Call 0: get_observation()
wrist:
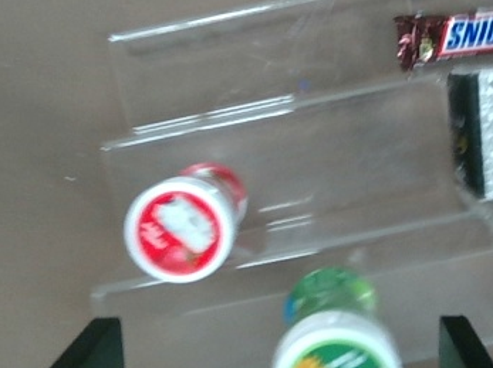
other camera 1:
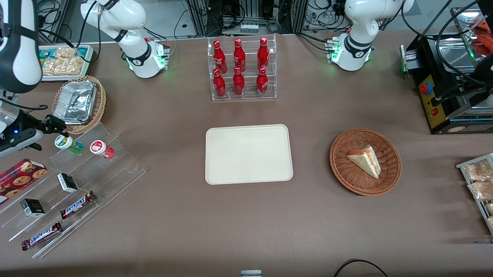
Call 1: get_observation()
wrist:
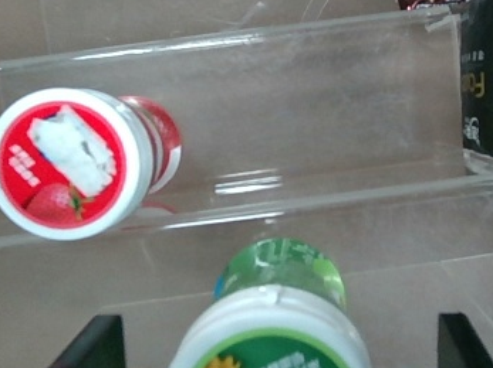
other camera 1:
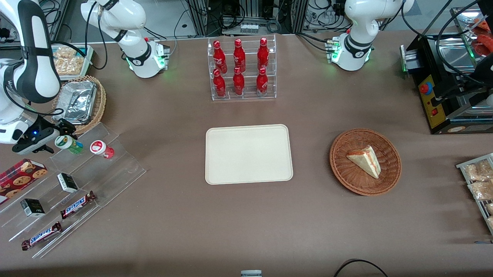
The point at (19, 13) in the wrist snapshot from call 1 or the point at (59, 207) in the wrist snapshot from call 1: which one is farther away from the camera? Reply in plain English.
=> Comparing the point at (59, 207) in the wrist snapshot from call 1 and the point at (19, 13) in the wrist snapshot from call 1, the more distant object is the point at (19, 13) in the wrist snapshot from call 1.
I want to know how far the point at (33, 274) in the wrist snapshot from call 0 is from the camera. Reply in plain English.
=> The distance from the camera to the point at (33, 274) in the wrist snapshot from call 0 is 49.6 centimetres.
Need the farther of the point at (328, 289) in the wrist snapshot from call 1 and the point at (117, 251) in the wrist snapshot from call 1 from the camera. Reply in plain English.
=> Of the point at (328, 289) in the wrist snapshot from call 1 and the point at (117, 251) in the wrist snapshot from call 1, the more distant from the viewpoint is the point at (117, 251) in the wrist snapshot from call 1.
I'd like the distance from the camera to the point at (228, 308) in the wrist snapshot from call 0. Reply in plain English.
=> The scene depth at the point at (228, 308) in the wrist snapshot from call 0 is 42.9 centimetres.
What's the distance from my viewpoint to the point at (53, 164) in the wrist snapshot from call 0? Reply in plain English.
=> The distance between the lens and the point at (53, 164) in the wrist snapshot from call 0 is 47.8 centimetres.
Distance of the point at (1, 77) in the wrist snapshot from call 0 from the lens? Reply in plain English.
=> From where the picture was taken, the point at (1, 77) in the wrist snapshot from call 0 is about 47.0 centimetres away.
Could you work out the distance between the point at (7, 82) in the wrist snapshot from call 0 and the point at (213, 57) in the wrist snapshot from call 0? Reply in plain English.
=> The segment joining the point at (7, 82) in the wrist snapshot from call 0 and the point at (213, 57) in the wrist snapshot from call 0 has a length of 17.1 centimetres.
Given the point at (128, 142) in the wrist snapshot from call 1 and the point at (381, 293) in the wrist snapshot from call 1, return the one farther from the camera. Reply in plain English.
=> Of the point at (128, 142) in the wrist snapshot from call 1 and the point at (381, 293) in the wrist snapshot from call 1, the camera is farther from the point at (381, 293) in the wrist snapshot from call 1.
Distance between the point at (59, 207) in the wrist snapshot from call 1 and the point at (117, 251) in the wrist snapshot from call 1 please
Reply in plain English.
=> From the point at (59, 207) in the wrist snapshot from call 1 to the point at (117, 251) in the wrist snapshot from call 1 it is 3.9 centimetres.
